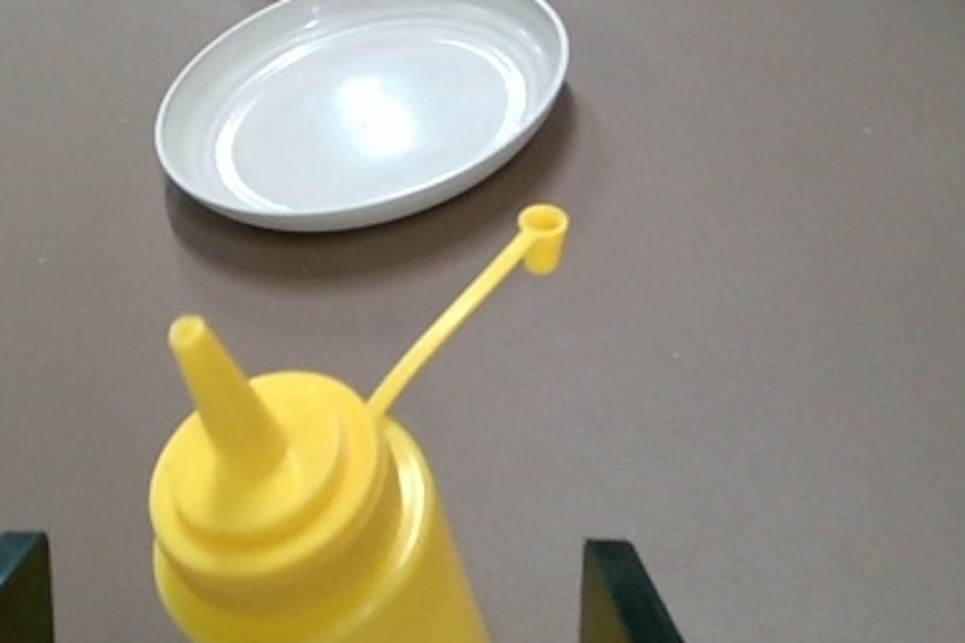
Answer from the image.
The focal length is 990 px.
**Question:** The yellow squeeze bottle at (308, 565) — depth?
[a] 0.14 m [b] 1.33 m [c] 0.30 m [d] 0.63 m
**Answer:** [a] 0.14 m

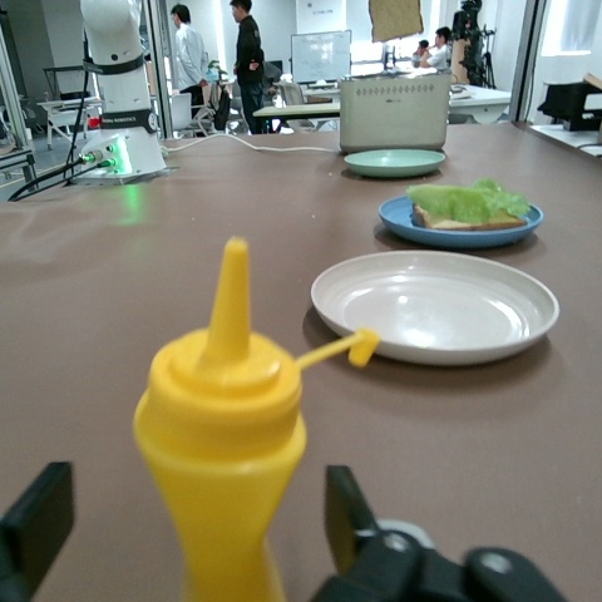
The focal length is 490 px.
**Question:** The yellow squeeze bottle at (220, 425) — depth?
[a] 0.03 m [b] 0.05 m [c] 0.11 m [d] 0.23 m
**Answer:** [c] 0.11 m

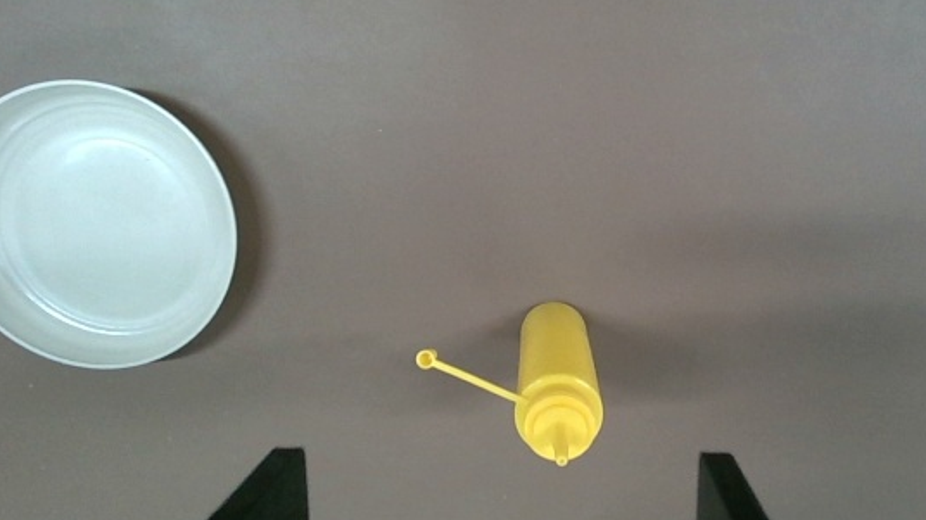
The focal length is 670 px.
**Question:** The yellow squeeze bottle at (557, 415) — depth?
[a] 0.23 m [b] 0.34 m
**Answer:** [b] 0.34 m

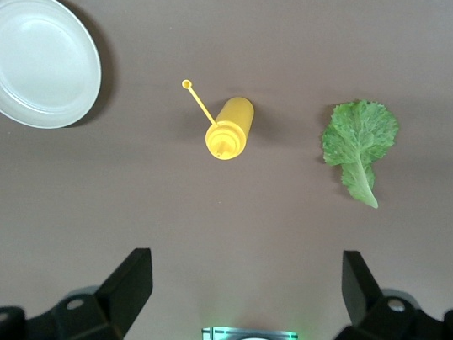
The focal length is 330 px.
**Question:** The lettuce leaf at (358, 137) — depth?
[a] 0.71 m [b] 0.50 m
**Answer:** [b] 0.50 m

